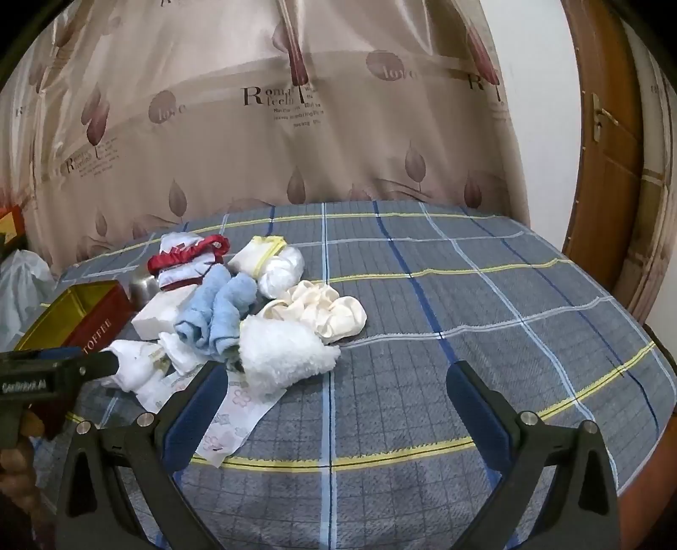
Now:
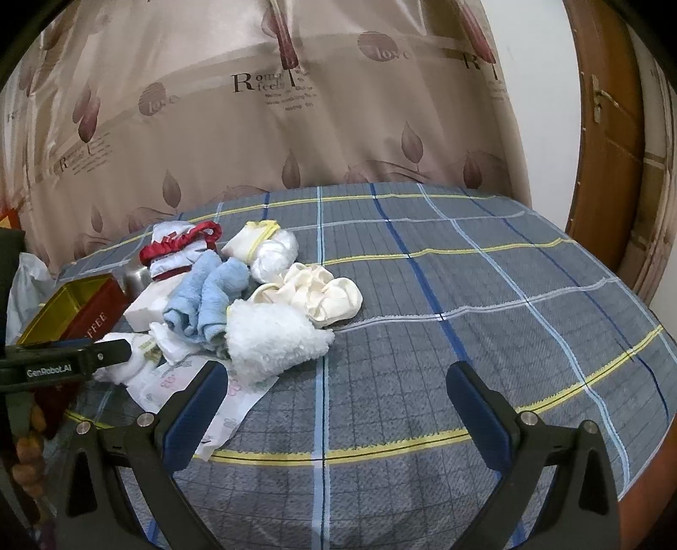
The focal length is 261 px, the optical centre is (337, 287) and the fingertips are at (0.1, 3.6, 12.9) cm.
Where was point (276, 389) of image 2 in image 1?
[285, 401]
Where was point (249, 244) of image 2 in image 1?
[256, 259]
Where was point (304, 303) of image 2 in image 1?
[312, 320]
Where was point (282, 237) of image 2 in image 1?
[289, 254]
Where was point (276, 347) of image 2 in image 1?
[287, 362]
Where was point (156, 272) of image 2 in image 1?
[164, 282]
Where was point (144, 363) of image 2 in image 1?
[154, 372]
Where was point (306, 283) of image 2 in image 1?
[314, 301]
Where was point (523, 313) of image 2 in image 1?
[518, 332]
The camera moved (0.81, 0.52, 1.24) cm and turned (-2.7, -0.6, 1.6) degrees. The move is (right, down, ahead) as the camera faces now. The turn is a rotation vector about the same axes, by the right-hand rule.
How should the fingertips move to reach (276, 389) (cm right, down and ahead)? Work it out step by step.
Match in image 1: (285, 401)
Lens distortion: small
Without the rotation = (285, 401) rotated by (2.7, 0.6, -1.6) degrees = (292, 388)
Shift in x = 292 − 276 = 16 px
Pixels from centre = 292 − 337 = -45 px
Depth = (focal length × move right − pixels from centre × move ahead) / shift = (261 × 0.81 − (-45) × 1.24) / 16 = (211.41 − (-55.8)) / 16 = 267.21 / 16 = 16.7 cm
Right of the camera ≈ -4.2 cm
Down from the camera ≈ 7.0 cm
From the fingertips = (right, down, depth) − fingertips = (-4.2, 7.0, 16.7) − (0.1, 3.6, 12.9) = (-4.3, 3.4, 3.8) cm
Would the fingertips close on that exact spot? no
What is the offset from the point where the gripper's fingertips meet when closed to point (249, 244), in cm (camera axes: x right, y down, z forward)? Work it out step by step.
Match in image 1: (256, 259)
Lens distortion: small
Without the rotation = (256, 259) rotated by (2.7, 0.6, -1.6) degrees = (258, 249)
Shift in x = 258 − 249 = 9 px, too small to triangulate
Depth ≈ 31.7 cm
Right of the camera ≈ -11.1 cm
Down from the camera ≈ -5.4 cm
From the fingertips = (right, down, depth) − fingertips = (-11.1, -5.4, 31.7) − (0.1, 3.6, 12.9) = (-11.2, -9.0, 18.8) cm
Would the fingertips close on that exact spot? no
